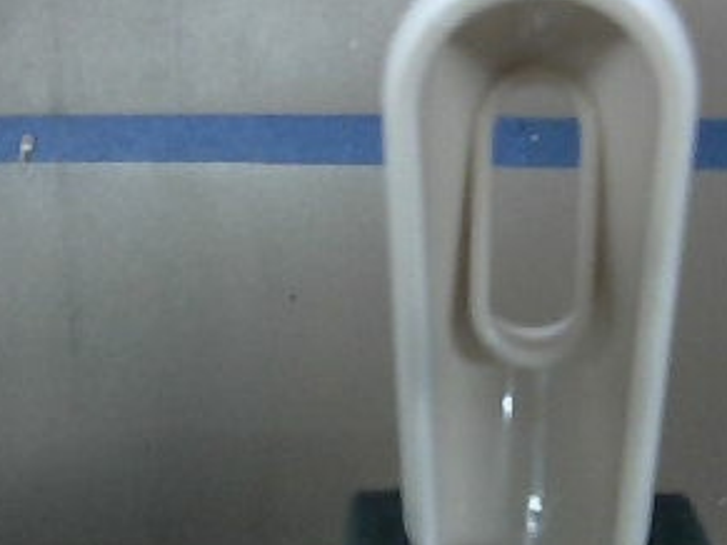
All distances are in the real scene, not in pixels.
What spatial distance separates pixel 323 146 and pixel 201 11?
37 mm

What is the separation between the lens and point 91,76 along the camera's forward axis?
24.5 cm

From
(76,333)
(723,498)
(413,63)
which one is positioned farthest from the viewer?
(76,333)

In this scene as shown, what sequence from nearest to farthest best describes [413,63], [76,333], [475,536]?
[413,63], [475,536], [76,333]

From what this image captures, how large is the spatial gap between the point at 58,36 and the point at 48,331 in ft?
0.205

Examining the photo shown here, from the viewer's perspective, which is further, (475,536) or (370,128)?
(370,128)

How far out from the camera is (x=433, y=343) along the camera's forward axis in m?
0.139

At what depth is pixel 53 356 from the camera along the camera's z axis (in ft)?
0.836

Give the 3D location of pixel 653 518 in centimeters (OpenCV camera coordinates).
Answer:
(3.6, 3.1, 14.1)

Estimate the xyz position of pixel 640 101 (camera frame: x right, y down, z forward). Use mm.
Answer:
(32, -20, 134)

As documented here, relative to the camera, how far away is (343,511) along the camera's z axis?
245mm

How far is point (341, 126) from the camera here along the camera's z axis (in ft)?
0.771

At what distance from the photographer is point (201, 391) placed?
0.815 feet

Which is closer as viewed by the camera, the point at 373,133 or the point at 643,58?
the point at 643,58

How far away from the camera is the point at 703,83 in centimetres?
21.8

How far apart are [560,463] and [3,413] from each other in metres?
0.153

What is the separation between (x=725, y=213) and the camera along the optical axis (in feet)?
0.723

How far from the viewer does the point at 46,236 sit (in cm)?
25.2

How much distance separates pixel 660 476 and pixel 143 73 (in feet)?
0.439

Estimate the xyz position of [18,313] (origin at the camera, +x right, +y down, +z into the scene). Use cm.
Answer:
(-7.4, 0.9, 25.5)

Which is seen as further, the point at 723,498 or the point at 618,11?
the point at 723,498
